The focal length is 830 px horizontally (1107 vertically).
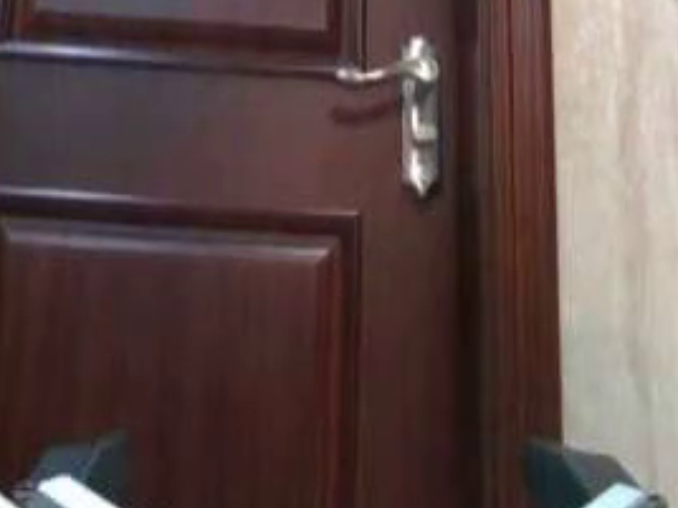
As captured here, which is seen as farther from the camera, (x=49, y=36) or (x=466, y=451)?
(x=49, y=36)

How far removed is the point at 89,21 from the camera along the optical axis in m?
0.97

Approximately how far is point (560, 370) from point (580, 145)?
0.19 meters

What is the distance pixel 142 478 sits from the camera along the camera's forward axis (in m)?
0.90

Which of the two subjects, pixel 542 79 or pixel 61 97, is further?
pixel 61 97

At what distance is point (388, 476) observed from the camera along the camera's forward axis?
36.18 inches

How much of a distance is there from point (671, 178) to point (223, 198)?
49.1 cm

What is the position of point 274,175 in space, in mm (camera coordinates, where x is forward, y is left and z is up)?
(963, 77, 70)

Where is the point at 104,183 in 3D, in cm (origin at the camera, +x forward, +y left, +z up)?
(94.6, 27.5, 6.3)

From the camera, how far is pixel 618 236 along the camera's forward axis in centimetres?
87.8

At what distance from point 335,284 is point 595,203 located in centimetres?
29.0

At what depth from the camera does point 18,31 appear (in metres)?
0.97

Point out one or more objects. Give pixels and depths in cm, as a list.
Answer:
- door [198, 72]: 97.6 cm

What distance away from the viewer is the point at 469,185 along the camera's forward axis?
3.055 feet

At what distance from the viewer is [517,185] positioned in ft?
2.83

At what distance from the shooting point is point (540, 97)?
2.876 feet

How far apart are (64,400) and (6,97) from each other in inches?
11.10
